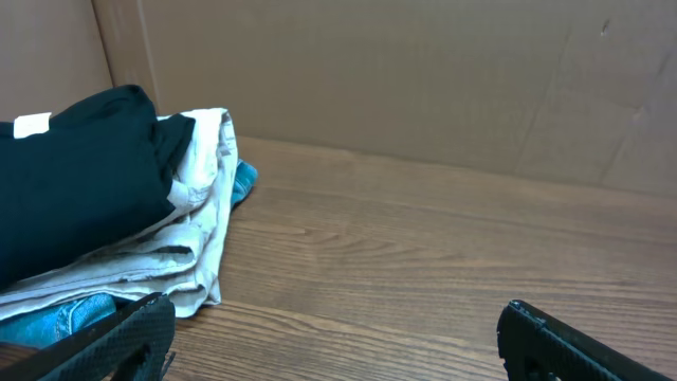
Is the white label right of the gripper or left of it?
In the photo, the white label is found to the left of the gripper.

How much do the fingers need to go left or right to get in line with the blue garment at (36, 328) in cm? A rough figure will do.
The sideways correction needed to align the end effector with the blue garment at (36, 328) is 20 centimeters left.

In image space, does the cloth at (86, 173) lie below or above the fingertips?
The cloth at (86, 173) appears above the fingertips in the picture.

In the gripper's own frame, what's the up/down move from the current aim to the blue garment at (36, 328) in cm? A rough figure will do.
Measured in the wrist cam image, the blue garment at (36, 328)'s vertical distance from the end effector's aim line is 11 centimeters down.

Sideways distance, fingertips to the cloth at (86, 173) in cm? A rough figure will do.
In the left-right direction, the cloth at (86, 173) is displaced from the claw by 17 centimeters left.

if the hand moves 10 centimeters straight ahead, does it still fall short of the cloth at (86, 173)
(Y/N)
Y

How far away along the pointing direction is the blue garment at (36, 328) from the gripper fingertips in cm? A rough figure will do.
Along the tool axis, the blue garment at (36, 328) sits beyond the tool tip by 9 centimeters.

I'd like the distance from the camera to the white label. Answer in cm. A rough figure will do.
Relative to the camera, the white label sits at a depth of 32 centimeters.

